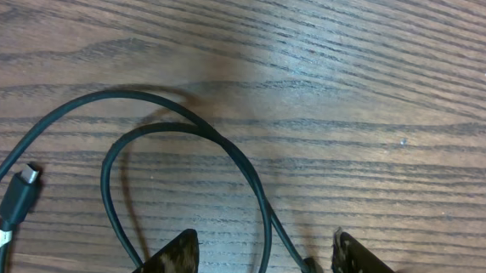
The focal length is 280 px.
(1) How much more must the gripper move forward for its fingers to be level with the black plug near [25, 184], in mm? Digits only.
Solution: 37
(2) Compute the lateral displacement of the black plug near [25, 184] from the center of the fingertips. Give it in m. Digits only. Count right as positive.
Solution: -0.114
